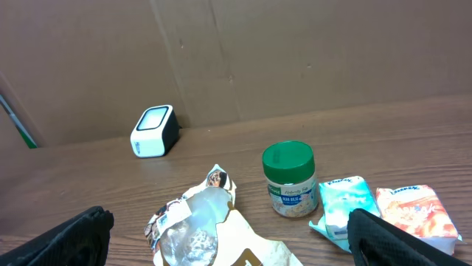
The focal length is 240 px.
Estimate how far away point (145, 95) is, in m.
0.693
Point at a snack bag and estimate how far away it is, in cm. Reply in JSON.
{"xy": [410, 206], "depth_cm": 23.3}
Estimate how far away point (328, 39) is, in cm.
52.4
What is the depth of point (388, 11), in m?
0.478
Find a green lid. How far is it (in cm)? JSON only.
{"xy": [287, 157], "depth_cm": 30.0}
